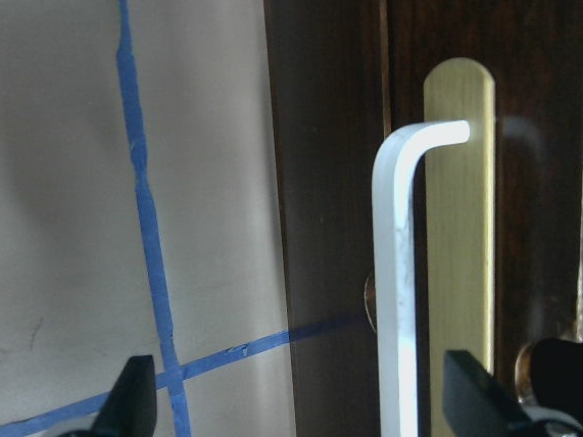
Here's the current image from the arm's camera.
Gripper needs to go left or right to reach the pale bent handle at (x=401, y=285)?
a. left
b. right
b.
